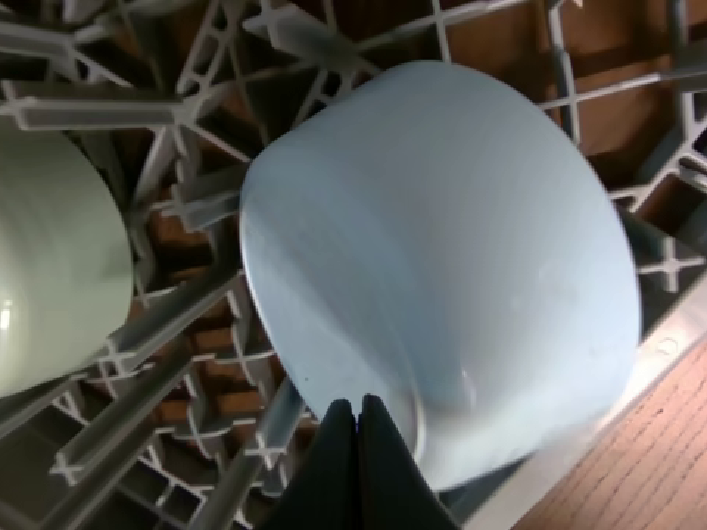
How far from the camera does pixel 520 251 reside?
0.301ft

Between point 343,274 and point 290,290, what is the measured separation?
0.92 inches

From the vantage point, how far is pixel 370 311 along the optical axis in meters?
0.100

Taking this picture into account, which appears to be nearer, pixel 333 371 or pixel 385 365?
pixel 385 365

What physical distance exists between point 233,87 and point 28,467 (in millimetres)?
224

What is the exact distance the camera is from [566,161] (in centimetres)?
9.4

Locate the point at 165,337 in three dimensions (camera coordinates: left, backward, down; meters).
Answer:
(0.062, -0.157, 0.024)

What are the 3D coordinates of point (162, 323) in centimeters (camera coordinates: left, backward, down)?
(6.3, -15.7, 1.9)

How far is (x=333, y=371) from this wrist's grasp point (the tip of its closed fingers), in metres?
0.030

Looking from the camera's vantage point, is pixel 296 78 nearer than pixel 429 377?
No

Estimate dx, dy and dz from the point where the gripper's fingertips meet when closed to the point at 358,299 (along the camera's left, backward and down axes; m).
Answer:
(-0.003, -0.007, -0.027)

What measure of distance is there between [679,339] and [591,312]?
0.350 feet

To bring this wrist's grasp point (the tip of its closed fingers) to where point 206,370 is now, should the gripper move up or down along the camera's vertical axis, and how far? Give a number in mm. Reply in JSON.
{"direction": "down", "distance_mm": 20}

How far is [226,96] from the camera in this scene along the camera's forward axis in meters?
0.195

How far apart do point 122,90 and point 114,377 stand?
0.464ft

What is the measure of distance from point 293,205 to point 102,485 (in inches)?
7.31

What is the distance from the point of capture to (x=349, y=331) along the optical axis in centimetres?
10.8

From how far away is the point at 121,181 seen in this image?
0.210 metres

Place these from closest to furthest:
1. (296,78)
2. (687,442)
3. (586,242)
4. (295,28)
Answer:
(586,242) → (295,28) → (296,78) → (687,442)

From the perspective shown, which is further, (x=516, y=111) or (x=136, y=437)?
(x=136, y=437)

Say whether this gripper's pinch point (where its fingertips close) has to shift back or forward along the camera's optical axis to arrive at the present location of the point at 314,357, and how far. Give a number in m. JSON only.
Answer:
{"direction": "forward", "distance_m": 0.035}

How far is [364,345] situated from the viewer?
10.6 cm

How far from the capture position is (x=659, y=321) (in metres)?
0.172

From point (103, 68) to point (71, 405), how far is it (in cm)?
17.4

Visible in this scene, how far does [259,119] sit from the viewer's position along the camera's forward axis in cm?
19.0

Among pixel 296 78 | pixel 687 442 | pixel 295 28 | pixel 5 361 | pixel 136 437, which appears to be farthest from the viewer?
pixel 136 437

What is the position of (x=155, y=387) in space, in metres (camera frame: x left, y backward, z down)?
(0.086, -0.206, 0.054)
